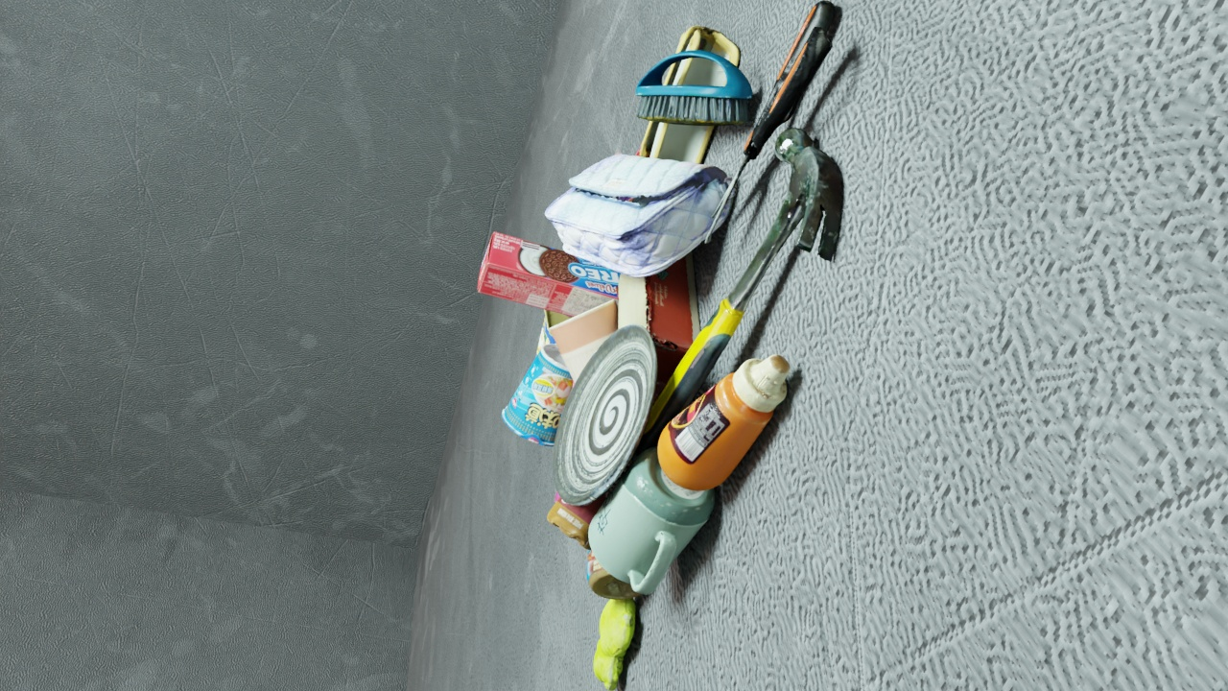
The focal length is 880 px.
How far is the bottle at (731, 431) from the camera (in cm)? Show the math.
Edge pixels: (786, 359), (666, 479)
Physical size across the view ≈ 13.5 cm
Size in pixels = √((786 - 666)² + (479 - 359)²) = 170 px
Distance = focal length · physical size / size in pixels = 880 · 13.5 / 170 = 69.9 cm
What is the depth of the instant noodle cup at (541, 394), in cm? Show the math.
Edge pixels: (554, 344), (523, 438)
Physical size across the view ≈ 13.1 cm
Size in pixels = √((554 - 523)² + (438 - 344)²) = 99 px
Distance = focal length · physical size / size in pixels = 880 · 13.1 / 99 = 116.4 cm
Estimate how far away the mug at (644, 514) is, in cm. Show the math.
Edge pixels: (679, 486), (598, 594)
Physical size across the view ≈ 11.8 cm
Size in pixels = √((679 - 598)² + (594 - 486)²) = 135 px
Distance = focal length · physical size / size in pixels = 880 · 11.8 / 135 = 76.9 cm
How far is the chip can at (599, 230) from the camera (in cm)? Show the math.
Edge pixels: (621, 153), (620, 326)
Physical size across the view ≈ 22.4 cm
Size in pixels = √((621 - 620)² + (326 - 153)²) = 173 px
Distance = focal length · physical size / size in pixels = 880 · 22.4 / 173 = 113.9 cm
